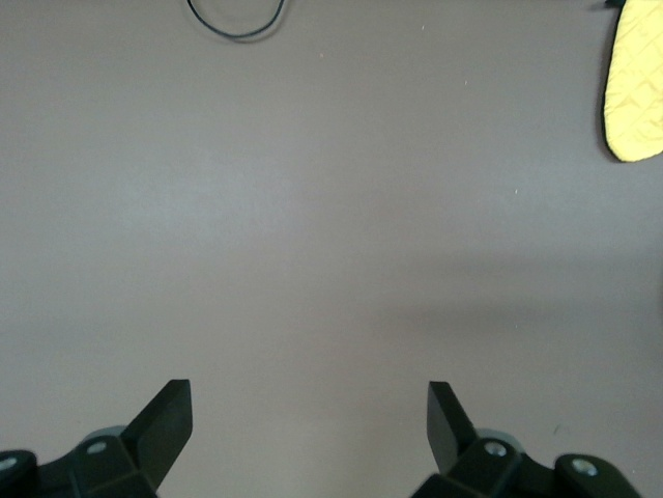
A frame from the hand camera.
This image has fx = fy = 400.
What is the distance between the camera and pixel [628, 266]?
61.2 cm
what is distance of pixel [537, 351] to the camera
62.4 cm
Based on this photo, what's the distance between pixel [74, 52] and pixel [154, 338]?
45.7 cm
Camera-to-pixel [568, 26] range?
59.0 cm
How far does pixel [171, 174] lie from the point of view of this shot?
61.7 cm
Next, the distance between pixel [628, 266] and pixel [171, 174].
71.7 cm
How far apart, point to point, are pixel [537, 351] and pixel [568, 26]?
49.1 cm
